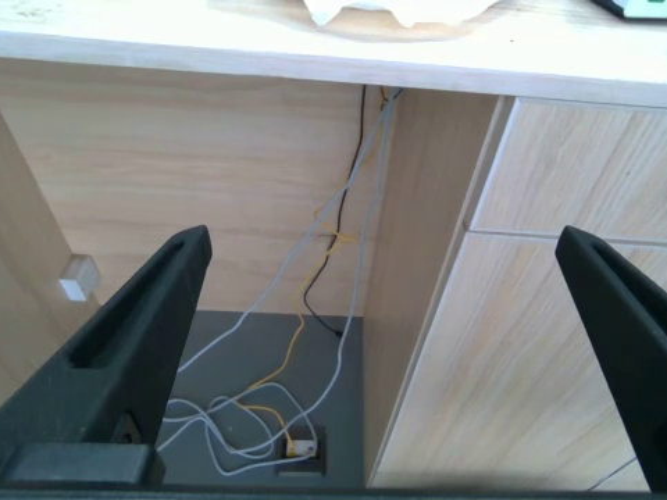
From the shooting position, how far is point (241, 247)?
3.783 feet

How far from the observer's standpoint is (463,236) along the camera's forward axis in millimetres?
385

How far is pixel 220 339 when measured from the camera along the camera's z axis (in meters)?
1.270

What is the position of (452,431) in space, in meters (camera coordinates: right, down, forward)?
(0.176, 0.268, 0.671)

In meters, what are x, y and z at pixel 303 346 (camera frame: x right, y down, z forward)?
(-0.078, 0.263, 1.258)

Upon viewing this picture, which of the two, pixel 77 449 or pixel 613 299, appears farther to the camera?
pixel 613 299

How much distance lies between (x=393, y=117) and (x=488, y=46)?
21.96 inches

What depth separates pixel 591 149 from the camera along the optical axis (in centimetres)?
29.6

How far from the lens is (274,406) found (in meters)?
1.154

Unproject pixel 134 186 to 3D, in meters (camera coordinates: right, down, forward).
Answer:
(-0.431, -0.136, 1.030)

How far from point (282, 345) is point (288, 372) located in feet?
0.272

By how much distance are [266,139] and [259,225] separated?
0.237 m

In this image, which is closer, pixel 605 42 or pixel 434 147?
pixel 605 42

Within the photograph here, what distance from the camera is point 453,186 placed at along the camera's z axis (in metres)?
0.429

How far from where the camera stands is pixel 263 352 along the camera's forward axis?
124.8 centimetres

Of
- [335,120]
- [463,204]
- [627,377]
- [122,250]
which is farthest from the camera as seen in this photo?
[122,250]

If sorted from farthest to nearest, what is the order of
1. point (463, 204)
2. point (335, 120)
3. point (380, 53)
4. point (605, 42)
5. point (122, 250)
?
point (122, 250) → point (335, 120) → point (463, 204) → point (605, 42) → point (380, 53)

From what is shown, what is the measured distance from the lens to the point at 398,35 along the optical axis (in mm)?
295

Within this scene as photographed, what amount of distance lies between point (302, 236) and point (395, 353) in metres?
0.473

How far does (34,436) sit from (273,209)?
99.6 cm

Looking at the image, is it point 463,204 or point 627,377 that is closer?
point 627,377

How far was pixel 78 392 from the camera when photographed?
0.077 metres

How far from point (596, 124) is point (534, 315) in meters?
0.215
